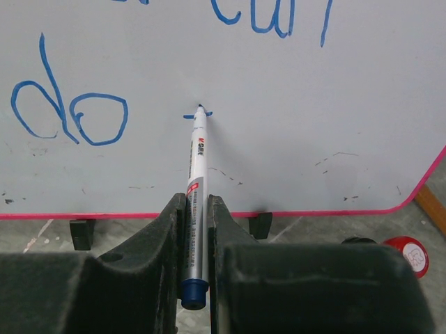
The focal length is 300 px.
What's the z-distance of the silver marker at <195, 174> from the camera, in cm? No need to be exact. 15 cm.
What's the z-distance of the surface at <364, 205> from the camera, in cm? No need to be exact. 31 cm.
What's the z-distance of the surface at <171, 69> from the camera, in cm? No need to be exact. 19 cm.
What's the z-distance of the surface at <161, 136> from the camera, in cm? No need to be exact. 22 cm.
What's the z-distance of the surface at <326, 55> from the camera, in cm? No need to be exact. 20 cm.
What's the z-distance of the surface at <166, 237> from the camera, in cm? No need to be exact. 9 cm.
